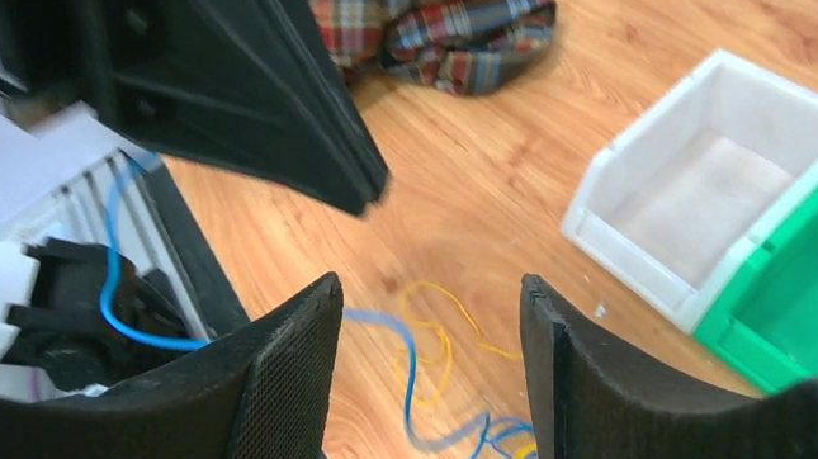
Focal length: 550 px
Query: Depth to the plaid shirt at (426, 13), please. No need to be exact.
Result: about 55 centimetres
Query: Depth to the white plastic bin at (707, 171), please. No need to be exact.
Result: about 45 centimetres
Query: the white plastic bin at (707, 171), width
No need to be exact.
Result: about 12 centimetres
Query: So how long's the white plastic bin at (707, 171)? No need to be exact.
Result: about 19 centimetres
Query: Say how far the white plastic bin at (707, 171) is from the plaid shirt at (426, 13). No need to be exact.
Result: about 31 centimetres
